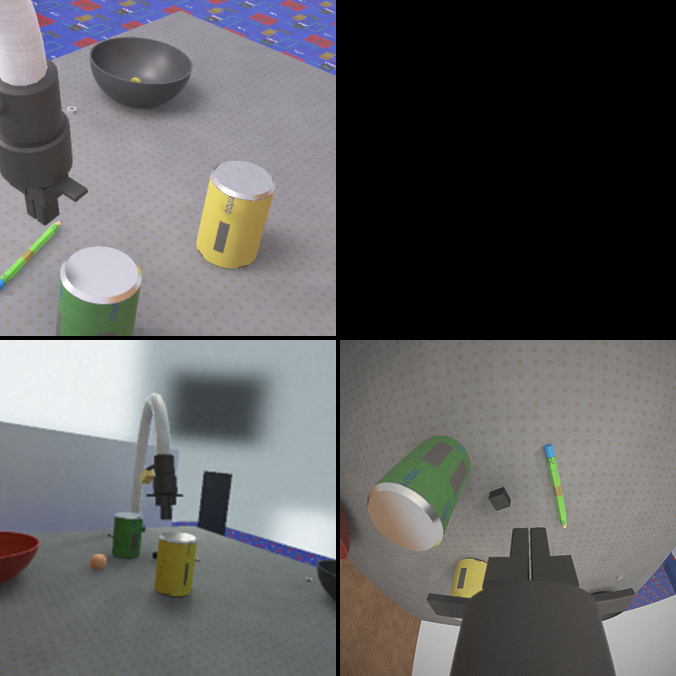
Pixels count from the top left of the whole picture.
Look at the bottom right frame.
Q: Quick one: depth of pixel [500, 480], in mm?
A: Looks like 228 mm.
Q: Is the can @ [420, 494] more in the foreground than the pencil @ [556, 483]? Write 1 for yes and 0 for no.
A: 1
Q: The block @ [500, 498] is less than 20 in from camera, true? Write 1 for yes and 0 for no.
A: 1
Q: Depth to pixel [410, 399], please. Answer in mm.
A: Looks like 163 mm.
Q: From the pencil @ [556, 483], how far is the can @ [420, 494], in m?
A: My estimate is 0.155 m.
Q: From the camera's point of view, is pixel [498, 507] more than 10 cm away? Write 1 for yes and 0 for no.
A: 1
